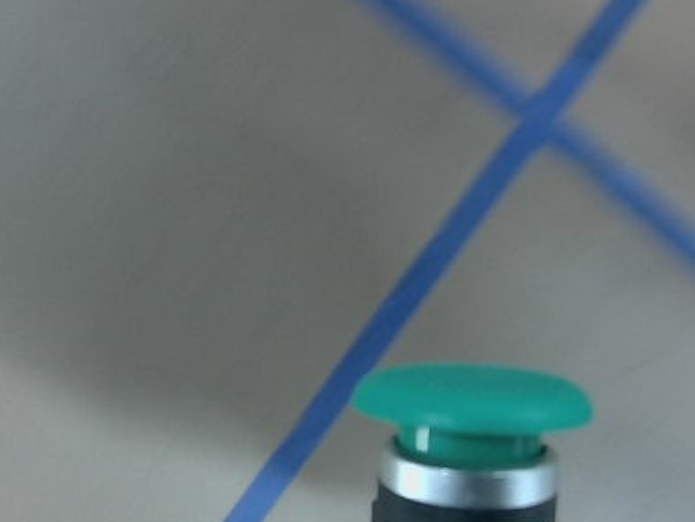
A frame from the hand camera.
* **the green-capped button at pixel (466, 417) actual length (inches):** 1.5
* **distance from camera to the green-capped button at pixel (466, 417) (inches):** 5.5
